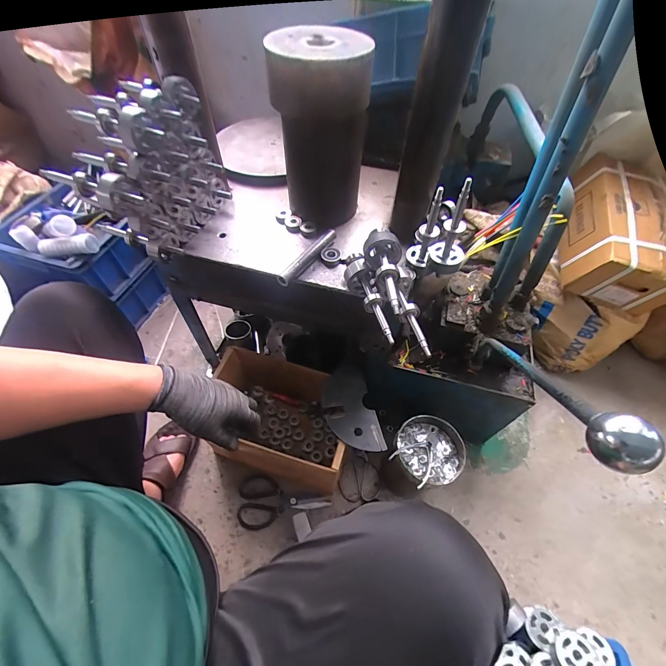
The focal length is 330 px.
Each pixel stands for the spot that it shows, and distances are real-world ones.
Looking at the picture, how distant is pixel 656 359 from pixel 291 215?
117.7 cm

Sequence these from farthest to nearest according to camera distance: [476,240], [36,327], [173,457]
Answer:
[173,457], [476,240], [36,327]

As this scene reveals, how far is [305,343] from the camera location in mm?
871

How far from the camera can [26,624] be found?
0.663 ft

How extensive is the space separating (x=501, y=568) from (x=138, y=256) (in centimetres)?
118.9

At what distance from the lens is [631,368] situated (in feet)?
3.299

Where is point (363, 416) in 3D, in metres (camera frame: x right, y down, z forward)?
(0.059, 0.164, 0.646)

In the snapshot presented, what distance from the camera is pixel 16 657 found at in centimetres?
18.8

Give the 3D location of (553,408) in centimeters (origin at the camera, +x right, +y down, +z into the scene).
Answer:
(60.0, 20.5, 89.9)

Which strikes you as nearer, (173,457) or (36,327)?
(36,327)

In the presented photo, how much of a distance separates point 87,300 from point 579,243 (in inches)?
42.16

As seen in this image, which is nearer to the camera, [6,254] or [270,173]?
[270,173]

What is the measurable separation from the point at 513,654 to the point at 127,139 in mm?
908

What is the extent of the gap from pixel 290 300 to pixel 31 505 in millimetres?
410

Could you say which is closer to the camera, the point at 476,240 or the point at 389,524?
the point at 389,524

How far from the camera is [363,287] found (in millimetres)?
514

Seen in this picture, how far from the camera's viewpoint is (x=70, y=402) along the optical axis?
0.377 metres

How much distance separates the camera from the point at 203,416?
451 mm

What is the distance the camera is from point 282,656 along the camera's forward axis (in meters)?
0.259

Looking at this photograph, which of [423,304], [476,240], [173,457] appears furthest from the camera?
[173,457]

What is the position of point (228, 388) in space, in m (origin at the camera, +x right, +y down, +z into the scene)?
(-0.157, 0.084, 0.498)

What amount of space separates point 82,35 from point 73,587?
1224mm

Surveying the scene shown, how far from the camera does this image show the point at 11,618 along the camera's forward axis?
202 millimetres
